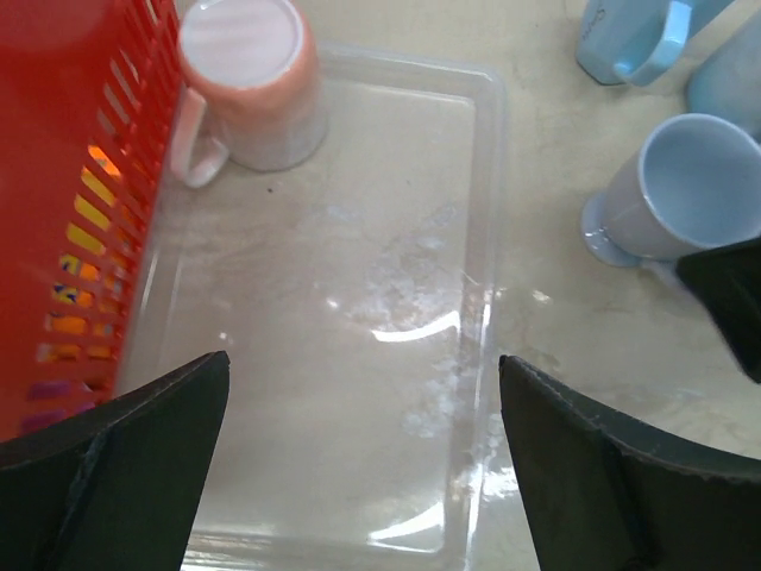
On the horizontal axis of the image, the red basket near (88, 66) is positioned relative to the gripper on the left.
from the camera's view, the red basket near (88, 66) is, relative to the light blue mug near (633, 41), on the left.
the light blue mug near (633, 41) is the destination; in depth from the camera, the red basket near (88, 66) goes farther
